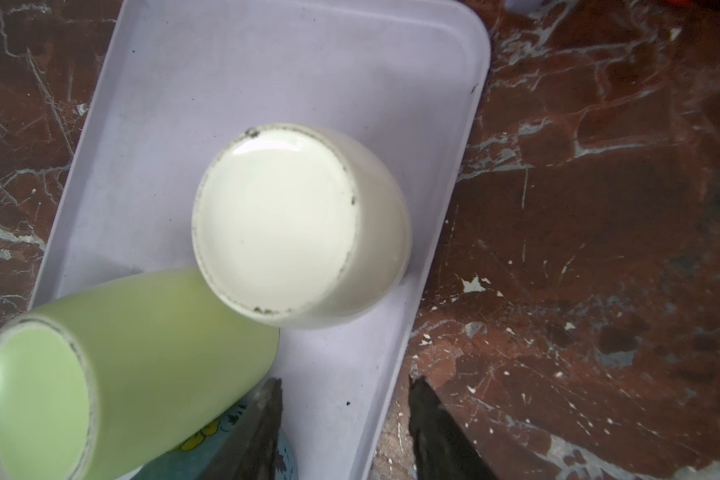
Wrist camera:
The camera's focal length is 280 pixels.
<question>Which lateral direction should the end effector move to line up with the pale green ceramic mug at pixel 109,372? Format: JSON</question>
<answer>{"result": "left"}</answer>
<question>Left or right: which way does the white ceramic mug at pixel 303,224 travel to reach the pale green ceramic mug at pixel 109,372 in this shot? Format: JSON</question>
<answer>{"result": "left"}</answer>
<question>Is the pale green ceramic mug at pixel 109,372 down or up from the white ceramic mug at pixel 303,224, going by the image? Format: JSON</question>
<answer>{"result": "down"}</answer>
